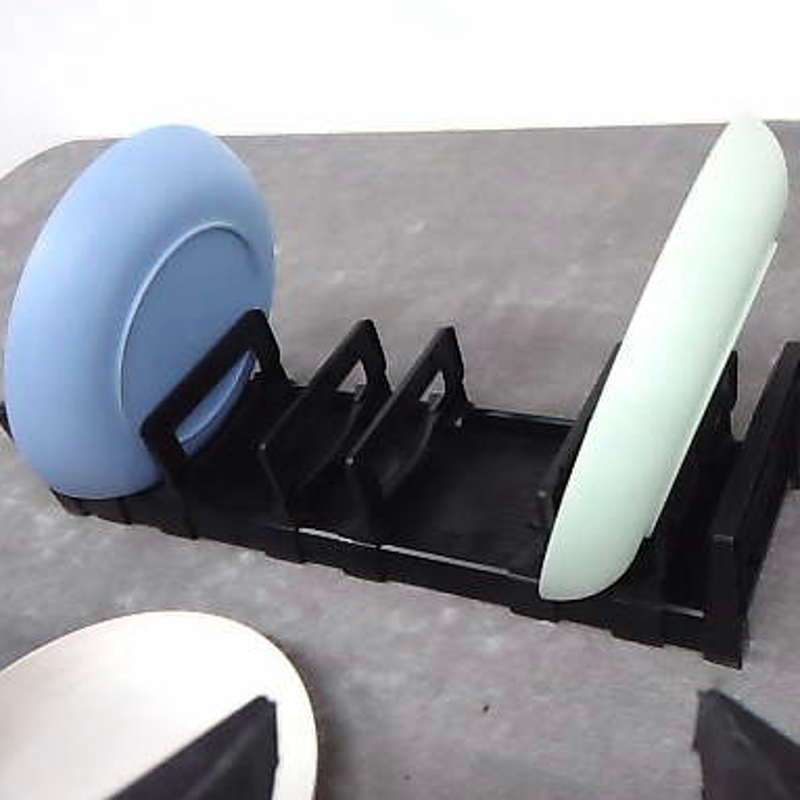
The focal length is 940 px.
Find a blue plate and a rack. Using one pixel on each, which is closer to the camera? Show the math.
Blue plate: pixel (153, 251), depth ≈ 42.2 cm
Rack: pixel (416, 485), depth ≈ 49.2 cm
Compare the depths: 42.2 < 49.2
Closer: blue plate
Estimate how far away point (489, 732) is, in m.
0.390
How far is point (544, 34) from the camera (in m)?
0.712
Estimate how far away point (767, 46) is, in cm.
65.5
